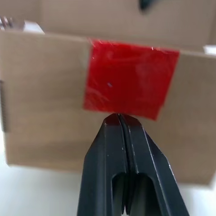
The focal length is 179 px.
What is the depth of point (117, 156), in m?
0.061
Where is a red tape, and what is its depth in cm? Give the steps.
Pixel: (129, 79)
Edges: (87, 73), (170, 86)
Apparent size = sqrt((170 - 87)^2 + (86 - 73)^2) = 84 px
True size ≈ 4.3 cm
Depth = focal length * true size / apparent size = 179 * 4.3 / 84 = 9.2 cm
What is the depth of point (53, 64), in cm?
8.8
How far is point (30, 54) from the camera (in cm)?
8.5
